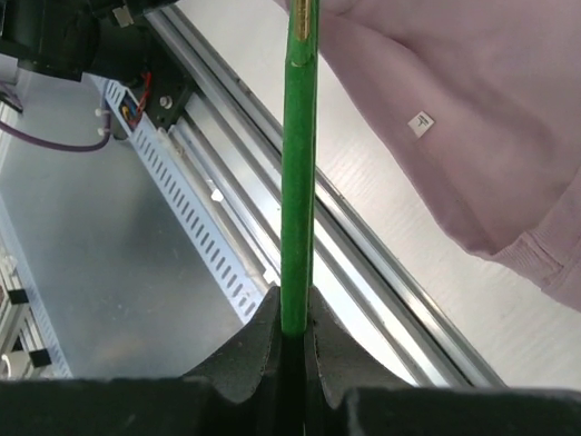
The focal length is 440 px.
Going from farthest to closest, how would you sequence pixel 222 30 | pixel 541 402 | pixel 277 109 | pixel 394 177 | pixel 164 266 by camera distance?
pixel 164 266 → pixel 222 30 → pixel 277 109 → pixel 394 177 → pixel 541 402

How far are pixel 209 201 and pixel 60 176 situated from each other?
0.345 metres

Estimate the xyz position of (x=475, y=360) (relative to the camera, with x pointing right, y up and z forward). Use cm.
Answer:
(11.9, -9.2, 27.1)

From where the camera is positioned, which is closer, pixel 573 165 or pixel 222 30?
pixel 573 165

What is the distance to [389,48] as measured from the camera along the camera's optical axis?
0.992ft

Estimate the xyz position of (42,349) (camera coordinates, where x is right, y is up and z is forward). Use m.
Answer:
(-0.387, -0.206, 0.683)

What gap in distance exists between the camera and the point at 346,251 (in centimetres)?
33.4

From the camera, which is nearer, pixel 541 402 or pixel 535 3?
pixel 541 402

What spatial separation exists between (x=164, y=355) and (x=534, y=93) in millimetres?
432

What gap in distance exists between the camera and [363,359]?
84 mm

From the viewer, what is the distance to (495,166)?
0.264m

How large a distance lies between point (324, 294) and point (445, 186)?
12.8 centimetres

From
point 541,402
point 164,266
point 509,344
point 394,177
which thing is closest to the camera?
point 541,402

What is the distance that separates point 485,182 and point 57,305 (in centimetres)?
63.6

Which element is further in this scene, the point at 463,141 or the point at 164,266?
the point at 164,266

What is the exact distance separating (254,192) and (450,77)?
19.1cm

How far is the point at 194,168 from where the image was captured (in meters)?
0.450

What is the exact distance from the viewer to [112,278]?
556mm

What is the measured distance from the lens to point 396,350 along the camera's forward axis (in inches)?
12.02

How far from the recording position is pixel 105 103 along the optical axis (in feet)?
1.860

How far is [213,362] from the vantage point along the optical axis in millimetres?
83

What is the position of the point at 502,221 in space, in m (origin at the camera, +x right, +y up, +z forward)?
(0.130, -0.002, 0.262)

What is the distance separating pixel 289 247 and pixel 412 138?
22.1 cm
